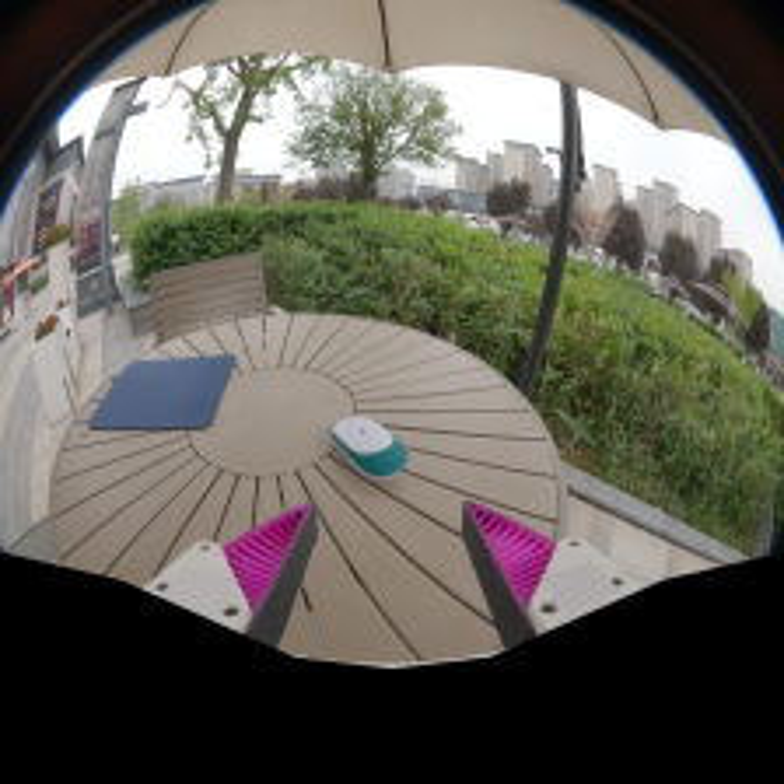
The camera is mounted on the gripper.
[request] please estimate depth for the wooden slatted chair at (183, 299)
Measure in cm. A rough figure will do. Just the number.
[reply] 89
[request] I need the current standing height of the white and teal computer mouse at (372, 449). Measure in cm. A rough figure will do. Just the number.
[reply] 3
